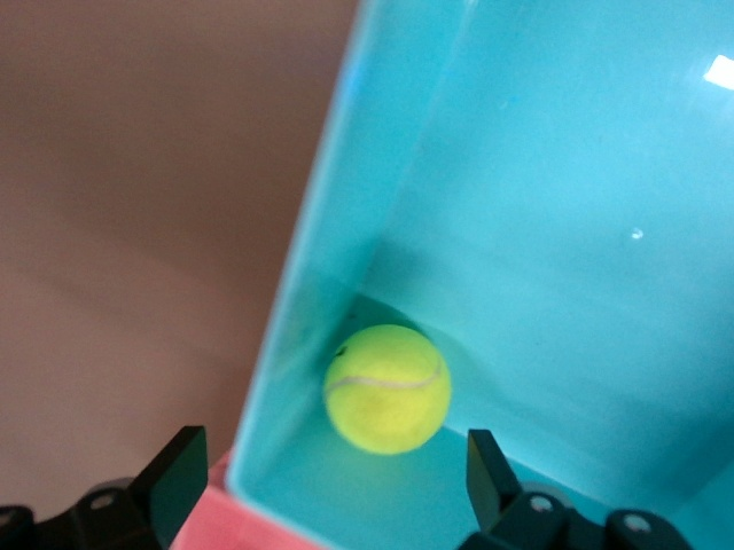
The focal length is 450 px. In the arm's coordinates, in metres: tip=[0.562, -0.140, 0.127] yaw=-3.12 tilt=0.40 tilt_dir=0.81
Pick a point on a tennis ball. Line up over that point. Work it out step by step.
Tennis ball: at (388, 378)
Going straight down, the gripper lands at: (407, 298)
Offset right in the picture ~ 0.002 m
Offset up in the picture ~ -0.023 m
Picture right, in the arm's axes = (cos(yaw), sin(yaw)) = (cos(-3.12), sin(-3.12)) = (-1.000, -0.022)
Picture up, in the arm's axes = (-sin(yaw), cos(yaw)) = (0.022, -1.000)
Move = offset right * picture right + offset up * picture up = 0.002 * (-1.000, -0.022) + (-0.023) * (0.022, -1.000) = (-0.003, 0.023) m
Target = tip + move = (0.562, -0.140) + (-0.003, 0.023) = (0.559, -0.117) m
Distance to move = sqrt((-0.003)**2 + 0.023**2) = 0.023 m
Lined up already (within 0.02 m)? 0.023 >= 0.02, so no
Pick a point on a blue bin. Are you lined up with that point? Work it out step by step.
Blue bin: at (521, 195)
Going straight down, the gripper lands at: (407, 298)
Offset right in the picture ~ 0.059 m
Offset up in the picture ~ 0.067 m
Picture right, in the arm's axes = (cos(yaw), sin(yaw)) = (cos(-3.12), sin(-3.12)) = (-1.000, -0.022)
Picture up, in the arm's axes = (-sin(yaw), cos(yaw)) = (0.022, -1.000)
Move = offset right * picture right + offset up * picture up = 0.059 * (-1.000, -0.022) + 0.067 * (0.022, -1.000) = (-0.058, -0.068) m
Target = tip + move = (0.562, -0.140) + (-0.058, -0.068) = (0.504, -0.208) m
Distance to move = sqrt((-0.058)**2 + (-0.068)**2) = 0.089 m
Lined up (within 0.02 m)? 0.089 >= 0.02, so no
